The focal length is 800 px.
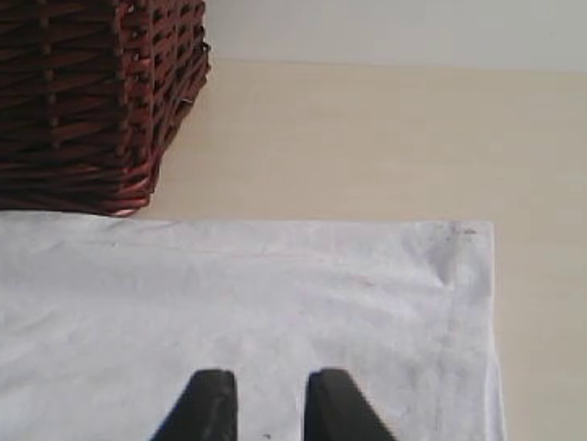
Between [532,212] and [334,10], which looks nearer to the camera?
[532,212]

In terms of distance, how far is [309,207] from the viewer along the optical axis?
48.7cm

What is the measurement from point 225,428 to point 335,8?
0.582 metres

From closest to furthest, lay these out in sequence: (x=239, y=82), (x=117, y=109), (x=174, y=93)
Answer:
1. (x=117, y=109)
2. (x=174, y=93)
3. (x=239, y=82)

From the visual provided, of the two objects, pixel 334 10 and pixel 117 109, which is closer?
pixel 117 109

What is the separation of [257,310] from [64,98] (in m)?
0.159

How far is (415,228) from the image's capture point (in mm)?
469

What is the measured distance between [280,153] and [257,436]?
0.244m

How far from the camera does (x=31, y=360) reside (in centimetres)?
37.3

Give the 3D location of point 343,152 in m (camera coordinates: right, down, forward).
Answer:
(0.034, -0.046, 0.543)

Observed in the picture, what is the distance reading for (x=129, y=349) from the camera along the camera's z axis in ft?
1.252

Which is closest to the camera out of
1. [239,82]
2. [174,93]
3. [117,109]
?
[117,109]

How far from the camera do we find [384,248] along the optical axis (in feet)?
1.486

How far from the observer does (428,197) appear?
0.498m

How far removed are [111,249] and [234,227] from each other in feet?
0.237

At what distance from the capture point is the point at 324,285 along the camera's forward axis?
42.5cm

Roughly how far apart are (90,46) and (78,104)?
36 mm

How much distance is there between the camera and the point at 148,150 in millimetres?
474

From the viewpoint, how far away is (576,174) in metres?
0.522

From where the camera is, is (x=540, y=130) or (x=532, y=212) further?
(x=540, y=130)

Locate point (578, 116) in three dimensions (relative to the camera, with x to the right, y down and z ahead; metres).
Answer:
(0.206, -0.076, 0.591)

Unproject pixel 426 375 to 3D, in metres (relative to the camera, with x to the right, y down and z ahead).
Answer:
(0.061, 0.071, 0.373)

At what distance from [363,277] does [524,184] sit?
0.477 feet
